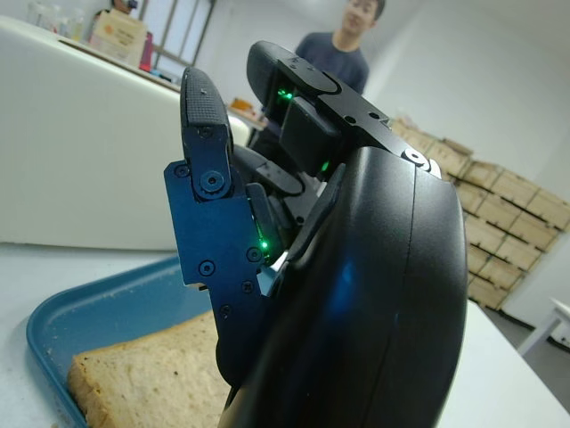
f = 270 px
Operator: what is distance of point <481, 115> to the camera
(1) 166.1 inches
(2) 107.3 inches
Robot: 2
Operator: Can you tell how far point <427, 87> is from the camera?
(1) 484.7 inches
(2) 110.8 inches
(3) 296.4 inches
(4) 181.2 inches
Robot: 2
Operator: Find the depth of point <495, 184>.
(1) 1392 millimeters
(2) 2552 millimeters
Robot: 2
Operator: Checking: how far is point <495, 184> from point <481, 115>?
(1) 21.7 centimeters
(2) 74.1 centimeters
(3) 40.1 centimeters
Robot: 2
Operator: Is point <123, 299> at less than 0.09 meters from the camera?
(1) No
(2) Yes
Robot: 1
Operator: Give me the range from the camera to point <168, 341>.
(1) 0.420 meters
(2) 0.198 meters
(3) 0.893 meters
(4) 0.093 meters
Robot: 2
